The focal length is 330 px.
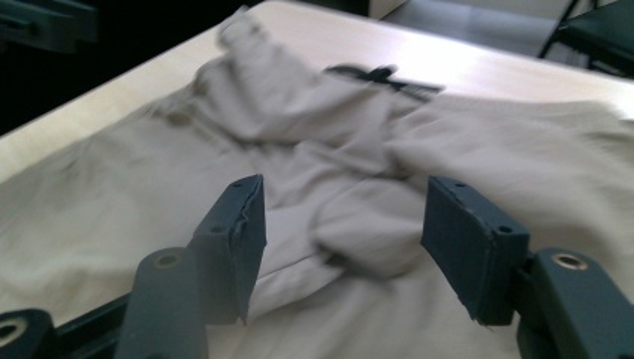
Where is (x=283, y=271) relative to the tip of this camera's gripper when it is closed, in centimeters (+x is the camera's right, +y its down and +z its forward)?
(-3.0, 5.2, 10.3)

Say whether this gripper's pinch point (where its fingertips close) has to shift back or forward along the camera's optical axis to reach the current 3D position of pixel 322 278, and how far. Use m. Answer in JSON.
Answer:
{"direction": "forward", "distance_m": 0.102}

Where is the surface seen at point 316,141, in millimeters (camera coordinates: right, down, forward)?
(1, -34, 283)

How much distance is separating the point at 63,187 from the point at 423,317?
334mm

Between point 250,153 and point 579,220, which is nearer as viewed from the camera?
point 579,220

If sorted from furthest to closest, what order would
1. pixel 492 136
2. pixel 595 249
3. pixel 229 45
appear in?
pixel 229 45 → pixel 492 136 → pixel 595 249

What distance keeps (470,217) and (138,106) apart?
411 mm

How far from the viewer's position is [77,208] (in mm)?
287

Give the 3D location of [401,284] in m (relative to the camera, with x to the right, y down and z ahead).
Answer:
(0.056, 0.068, 0.211)

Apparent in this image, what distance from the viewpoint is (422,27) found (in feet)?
5.660

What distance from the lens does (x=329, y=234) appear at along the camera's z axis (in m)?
0.219

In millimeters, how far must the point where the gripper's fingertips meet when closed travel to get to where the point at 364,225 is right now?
112

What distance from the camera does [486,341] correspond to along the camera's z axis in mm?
184

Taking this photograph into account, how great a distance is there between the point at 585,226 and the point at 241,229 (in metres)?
0.208

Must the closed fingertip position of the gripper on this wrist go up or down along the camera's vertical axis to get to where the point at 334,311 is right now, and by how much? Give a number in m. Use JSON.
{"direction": "down", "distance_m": 0.075}

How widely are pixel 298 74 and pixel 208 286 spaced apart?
0.919ft

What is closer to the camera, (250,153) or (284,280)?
(284,280)

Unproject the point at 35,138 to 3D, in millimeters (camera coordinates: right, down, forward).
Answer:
(-322, -48, 369)

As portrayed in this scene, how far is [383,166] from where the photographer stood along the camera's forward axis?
0.847 ft

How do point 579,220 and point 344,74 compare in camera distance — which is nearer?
point 579,220

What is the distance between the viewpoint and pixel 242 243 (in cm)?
7.7

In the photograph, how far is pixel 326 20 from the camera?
1.565 ft

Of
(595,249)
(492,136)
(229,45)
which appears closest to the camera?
(595,249)

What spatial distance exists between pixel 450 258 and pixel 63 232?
310 mm

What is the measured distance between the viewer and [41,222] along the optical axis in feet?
0.924

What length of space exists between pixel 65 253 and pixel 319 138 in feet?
0.743

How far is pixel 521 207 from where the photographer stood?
7.76 inches
